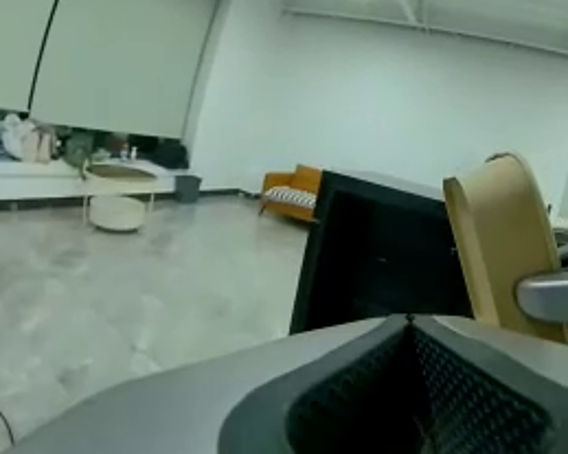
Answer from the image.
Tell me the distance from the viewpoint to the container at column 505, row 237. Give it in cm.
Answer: about 17.2 centimeters
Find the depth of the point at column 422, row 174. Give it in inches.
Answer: about 143.2 inches
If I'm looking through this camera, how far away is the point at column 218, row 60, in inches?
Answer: about 151.6 inches
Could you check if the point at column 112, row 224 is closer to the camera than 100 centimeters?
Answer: no
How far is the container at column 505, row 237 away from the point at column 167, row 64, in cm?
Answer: about 419.7 centimeters
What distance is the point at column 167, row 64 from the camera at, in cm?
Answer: about 363.8 centimeters
